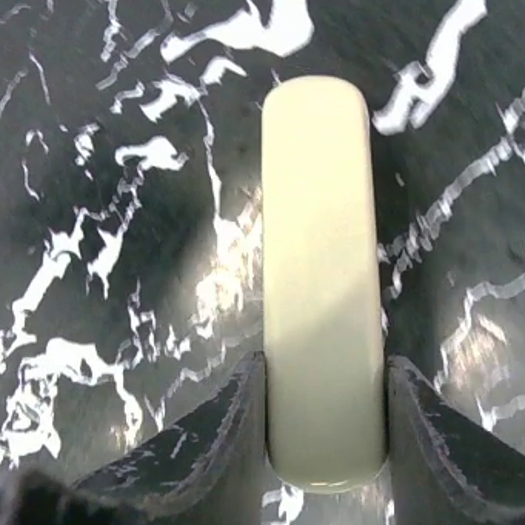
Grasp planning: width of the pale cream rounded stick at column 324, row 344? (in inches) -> 1.0
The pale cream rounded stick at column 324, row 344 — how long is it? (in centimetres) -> 10.1
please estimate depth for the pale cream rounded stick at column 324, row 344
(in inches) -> 5.4
